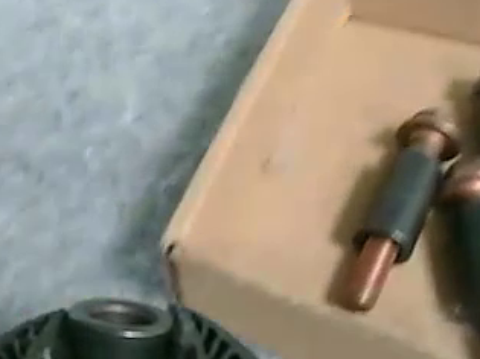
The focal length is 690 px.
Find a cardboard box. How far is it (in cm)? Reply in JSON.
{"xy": [390, 26], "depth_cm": 26.8}
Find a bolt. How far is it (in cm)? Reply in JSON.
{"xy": [428, 140], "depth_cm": 21.7}
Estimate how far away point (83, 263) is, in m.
0.23
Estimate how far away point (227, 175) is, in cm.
20.1
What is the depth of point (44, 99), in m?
0.27
